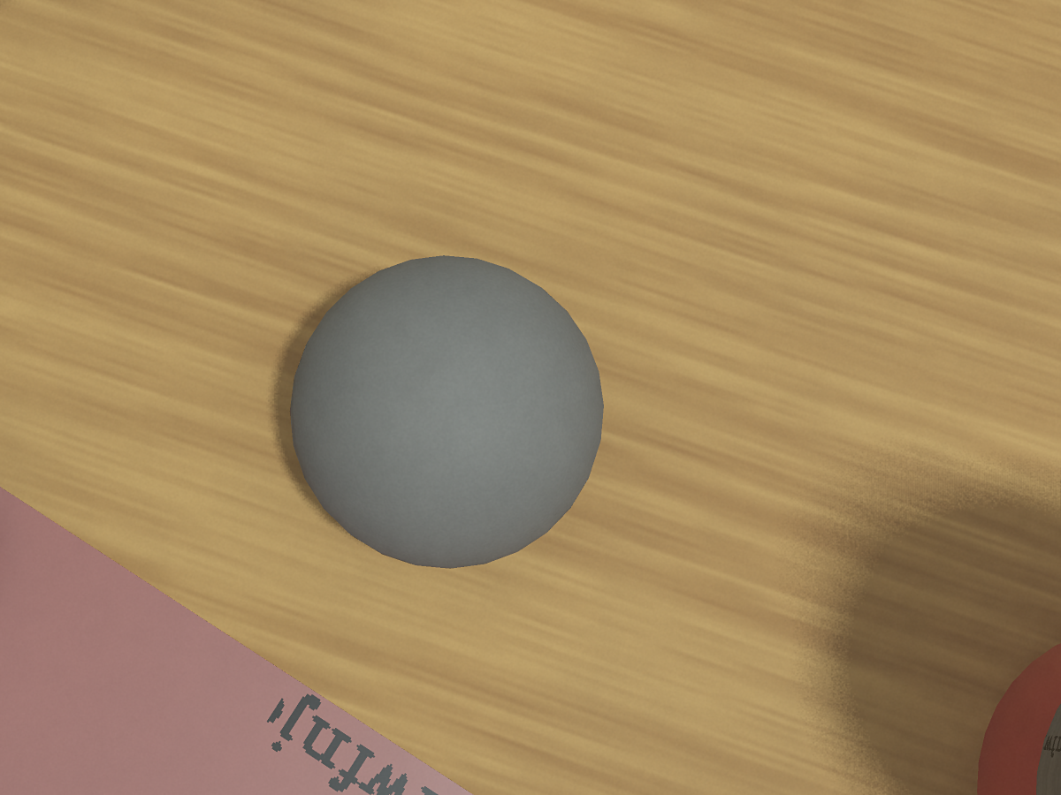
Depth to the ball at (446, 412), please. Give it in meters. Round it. 0.29 meters.
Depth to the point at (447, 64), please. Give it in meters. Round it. 0.37 meters.
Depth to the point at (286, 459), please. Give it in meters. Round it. 0.35 meters.
